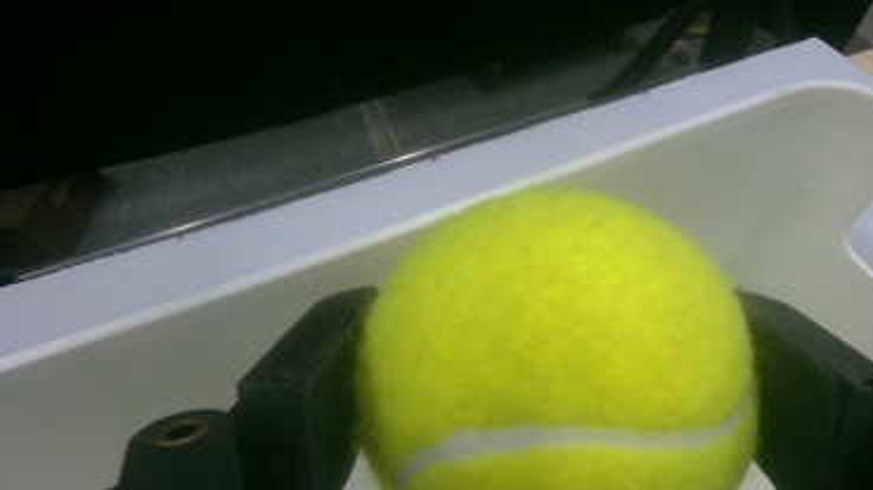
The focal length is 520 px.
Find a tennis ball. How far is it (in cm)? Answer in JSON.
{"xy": [554, 384], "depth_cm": 6.6}
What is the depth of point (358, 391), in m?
0.081
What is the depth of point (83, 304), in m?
0.212
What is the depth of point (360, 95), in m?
1.100
